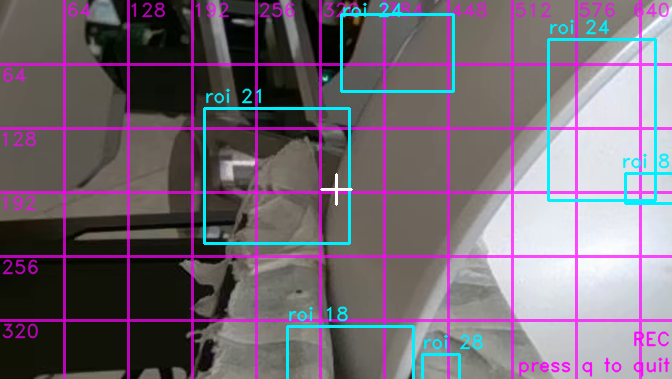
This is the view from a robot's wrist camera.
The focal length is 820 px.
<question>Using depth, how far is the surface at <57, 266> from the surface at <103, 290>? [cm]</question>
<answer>1.8 centimeters.</answer>
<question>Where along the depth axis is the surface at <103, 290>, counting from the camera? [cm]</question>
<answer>27.1 centimeters.</answer>
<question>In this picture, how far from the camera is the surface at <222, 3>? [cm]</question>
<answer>89.7 centimeters.</answer>
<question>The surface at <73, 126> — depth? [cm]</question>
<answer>94.6 centimeters.</answer>
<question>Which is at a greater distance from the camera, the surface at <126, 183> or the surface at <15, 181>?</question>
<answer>The surface at <126, 183>.</answer>
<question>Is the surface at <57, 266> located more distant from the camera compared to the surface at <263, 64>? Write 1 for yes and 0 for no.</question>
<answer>0</answer>
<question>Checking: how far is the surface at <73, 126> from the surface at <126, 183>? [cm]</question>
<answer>36.5 centimeters.</answer>
